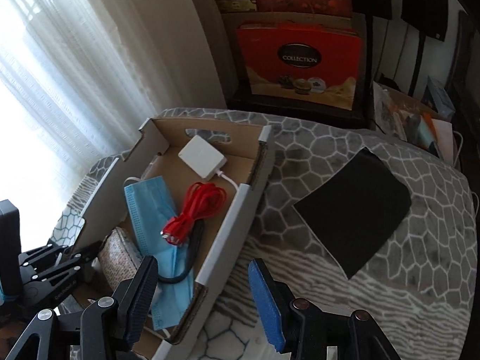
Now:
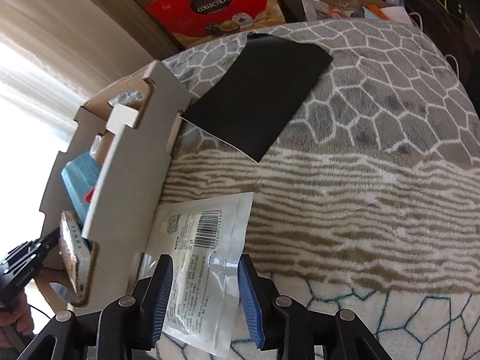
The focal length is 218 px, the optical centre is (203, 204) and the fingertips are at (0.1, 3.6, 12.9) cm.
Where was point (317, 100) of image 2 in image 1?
[396, 241]
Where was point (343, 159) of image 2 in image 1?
[398, 293]
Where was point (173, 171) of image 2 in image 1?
[279, 261]
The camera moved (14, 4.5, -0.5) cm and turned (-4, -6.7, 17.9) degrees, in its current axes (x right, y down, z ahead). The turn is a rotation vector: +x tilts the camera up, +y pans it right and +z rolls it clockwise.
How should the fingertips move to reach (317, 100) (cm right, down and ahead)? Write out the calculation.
Same point in image 1: (396, 241)
Lens distortion: too large to triangulate
Estimated depth ≈ 14.6 cm
Right of the camera ≈ 9.4 cm
Down from the camera ≈ -8.6 cm
Offset = (right, down, depth) − fingertips = (9.4, -8.6, 14.6) − (0.1, 3.6, 12.9) = (9.3, -12.2, 1.7) cm
If I closed now, would that point be between the fingertips? no
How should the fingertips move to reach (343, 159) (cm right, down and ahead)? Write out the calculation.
Same point in image 1: (398, 293)
Lens distortion: too large to triangulate
Estimated depth ≈ 12.5 cm
Right of the camera ≈ 9.6 cm
Down from the camera ≈ -3.1 cm
Offset = (right, down, depth) − fingertips = (9.6, -3.1, 12.5) − (0.1, 3.6, 12.9) = (9.5, -6.7, -0.4) cm
If I closed now, would that point be between the fingertips? no
